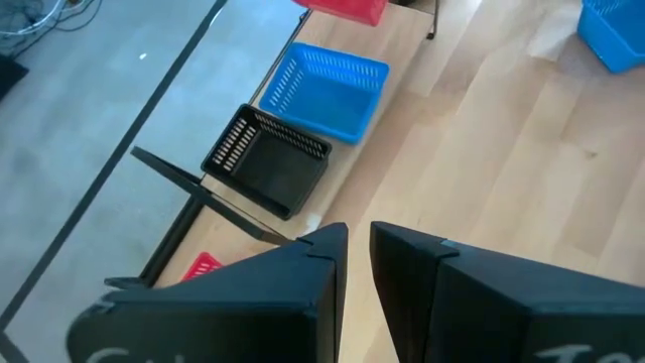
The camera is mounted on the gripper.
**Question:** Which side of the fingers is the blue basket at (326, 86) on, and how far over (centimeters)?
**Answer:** 1.0 cm to the left

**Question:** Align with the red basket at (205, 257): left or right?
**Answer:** Left

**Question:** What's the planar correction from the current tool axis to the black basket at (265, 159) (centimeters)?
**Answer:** 10.3 cm to the left, then 7.9 cm down

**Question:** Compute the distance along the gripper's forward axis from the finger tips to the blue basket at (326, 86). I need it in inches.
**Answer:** 16.9 in

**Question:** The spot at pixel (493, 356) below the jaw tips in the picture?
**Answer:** Yes

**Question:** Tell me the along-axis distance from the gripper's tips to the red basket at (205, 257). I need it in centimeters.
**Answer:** 30.5 cm

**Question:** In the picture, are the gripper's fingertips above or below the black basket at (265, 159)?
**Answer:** Below

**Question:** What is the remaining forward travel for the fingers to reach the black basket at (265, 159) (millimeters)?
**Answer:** 388 mm

